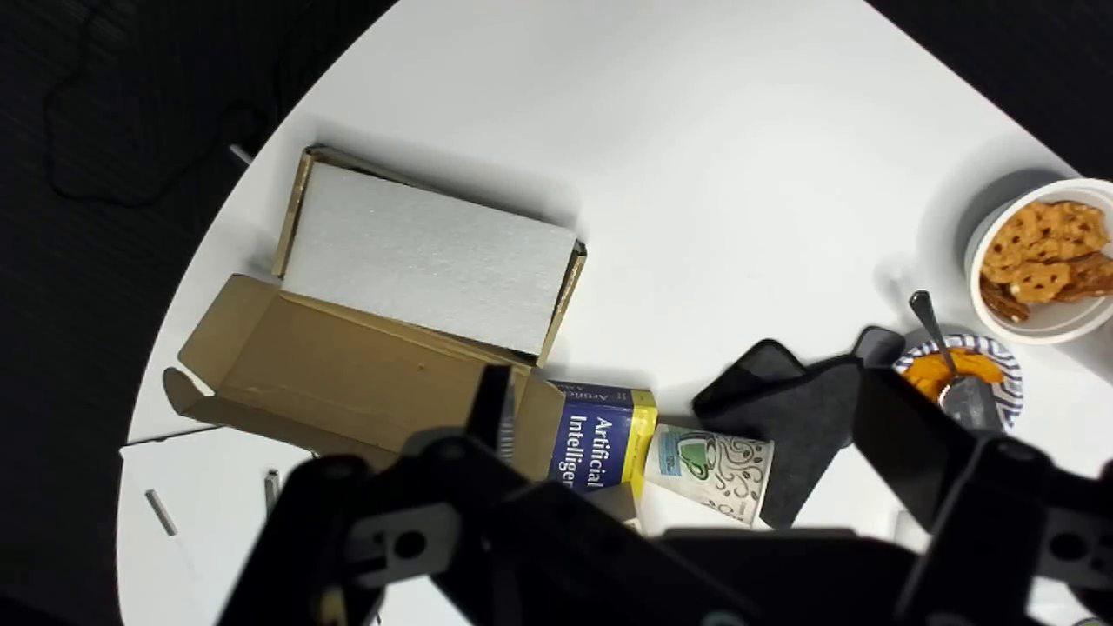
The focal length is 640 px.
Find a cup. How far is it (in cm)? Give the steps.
Position in the image: (712, 469)
Endpoints: (646, 465), (767, 485)
Size in the image = sqrt((767 - 646)^2 + (485 - 465)^2) = 123 px
Real size: about 11.8 cm
Depth = focal length * real size / size in the image = 640 * 11.8 / 123 = 61.4 cm
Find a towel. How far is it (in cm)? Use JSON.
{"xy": [803, 417], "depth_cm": 65.3}
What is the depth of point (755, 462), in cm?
60.0
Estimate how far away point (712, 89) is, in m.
0.571
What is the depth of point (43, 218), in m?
1.391
